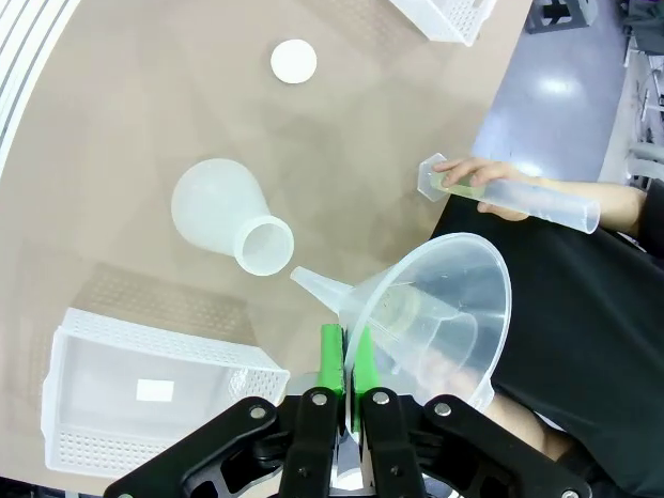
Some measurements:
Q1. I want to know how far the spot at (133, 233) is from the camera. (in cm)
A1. 39.1 centimeters.

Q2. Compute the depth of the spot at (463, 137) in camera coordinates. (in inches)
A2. 23.4 inches.

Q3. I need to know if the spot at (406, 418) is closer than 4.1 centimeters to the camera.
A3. No.

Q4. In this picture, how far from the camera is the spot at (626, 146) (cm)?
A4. 275.7 centimeters.

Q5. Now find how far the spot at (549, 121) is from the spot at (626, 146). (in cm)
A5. 158.0 centimeters.

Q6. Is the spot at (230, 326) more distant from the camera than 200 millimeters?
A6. Yes.

